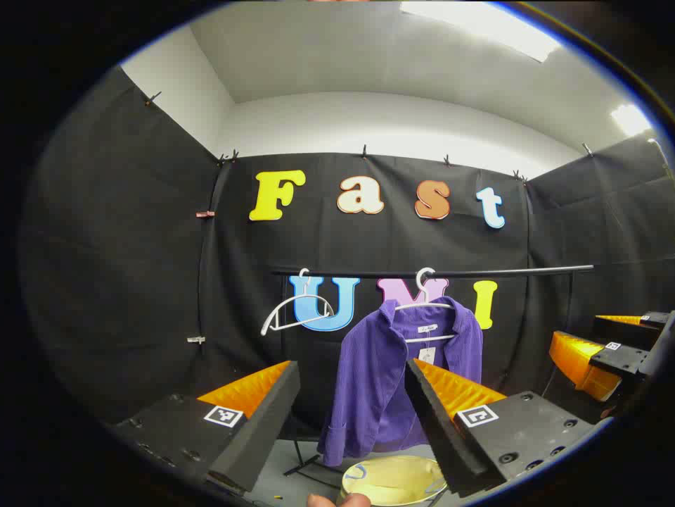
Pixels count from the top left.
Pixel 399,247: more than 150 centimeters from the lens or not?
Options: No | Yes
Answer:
No
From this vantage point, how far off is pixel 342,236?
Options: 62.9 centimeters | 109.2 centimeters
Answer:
109.2 centimeters
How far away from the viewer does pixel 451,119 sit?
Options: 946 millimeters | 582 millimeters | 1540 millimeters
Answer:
1540 millimeters
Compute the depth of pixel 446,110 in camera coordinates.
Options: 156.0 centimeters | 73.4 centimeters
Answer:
156.0 centimeters
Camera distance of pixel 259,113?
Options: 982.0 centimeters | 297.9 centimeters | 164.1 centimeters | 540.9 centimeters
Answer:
164.1 centimeters
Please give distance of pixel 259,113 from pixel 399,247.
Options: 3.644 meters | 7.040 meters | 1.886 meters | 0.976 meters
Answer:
1.886 meters
